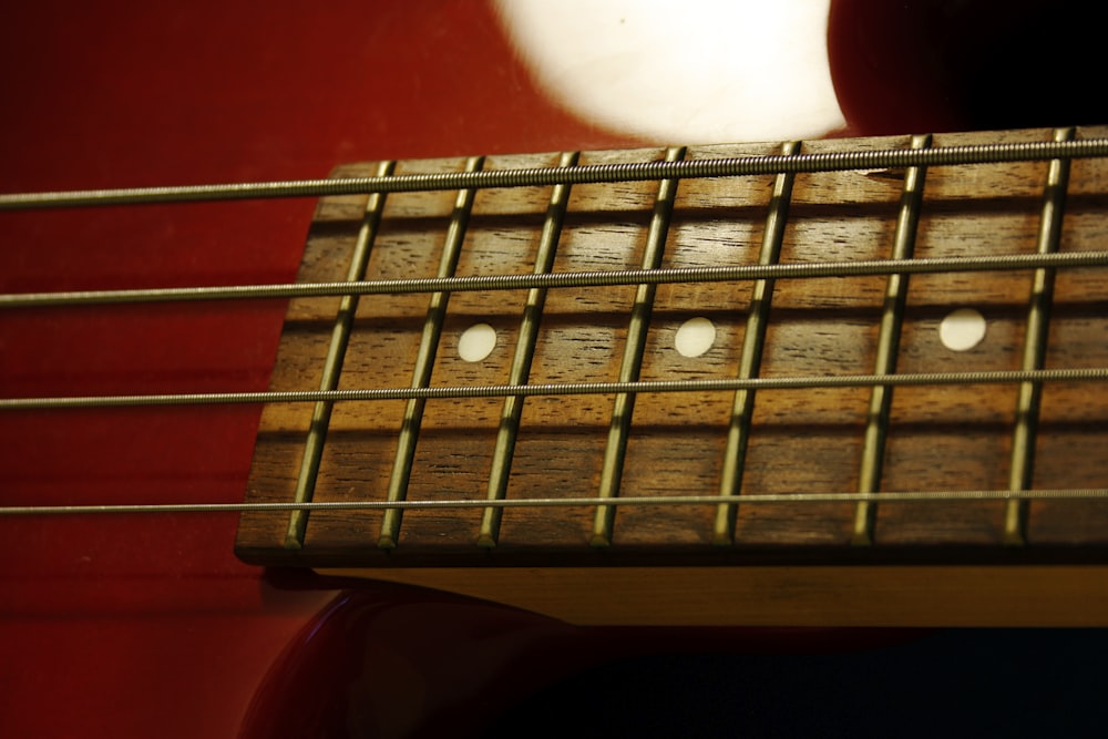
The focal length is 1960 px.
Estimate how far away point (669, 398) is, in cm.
29.3
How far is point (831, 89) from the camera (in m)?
0.333
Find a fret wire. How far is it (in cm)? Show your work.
Position in the image: (1037, 345)
Edge pixels: (1014, 544), (1064, 129)
Size in pixels = √((1064 − 1014)² + (544 − 129)²) = 418 px
Actual size ≈ 5.9 cm
Depth = focal length × actual size ÷ size in pixels = 1960 × 5.9 ÷ 418 = 27.7 cm
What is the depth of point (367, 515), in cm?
30.4
